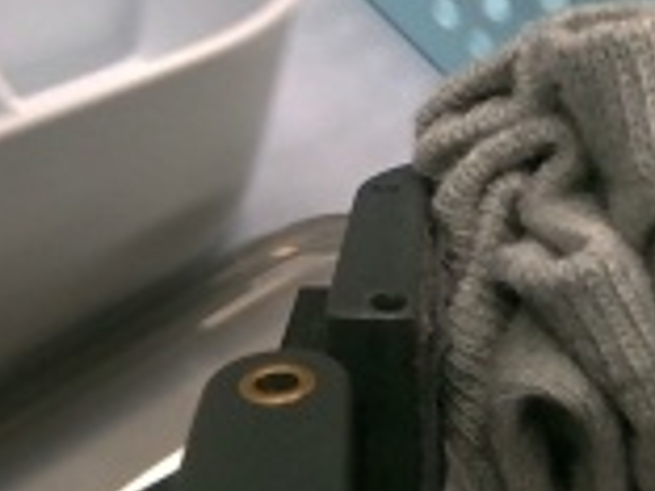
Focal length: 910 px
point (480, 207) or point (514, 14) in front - point (480, 207)
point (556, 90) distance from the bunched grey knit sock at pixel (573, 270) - 2.0 cm
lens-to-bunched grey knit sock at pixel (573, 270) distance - 8.1 cm
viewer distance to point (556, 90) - 8.9 cm
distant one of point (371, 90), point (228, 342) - point (371, 90)
